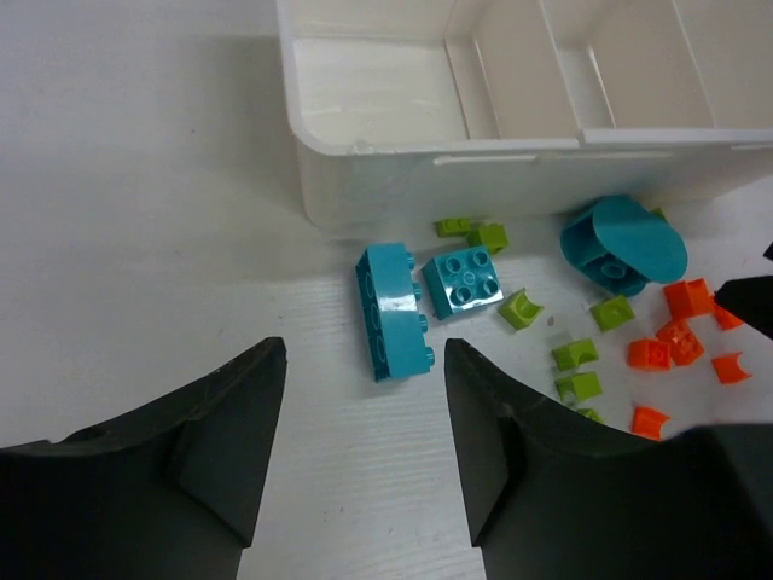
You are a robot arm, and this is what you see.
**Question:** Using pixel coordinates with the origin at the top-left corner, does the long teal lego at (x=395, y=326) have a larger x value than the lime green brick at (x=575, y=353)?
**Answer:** no

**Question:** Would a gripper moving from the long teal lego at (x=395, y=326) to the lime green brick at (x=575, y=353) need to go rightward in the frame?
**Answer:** yes

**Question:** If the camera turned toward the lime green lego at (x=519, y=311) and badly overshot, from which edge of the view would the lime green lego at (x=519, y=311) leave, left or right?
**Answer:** left

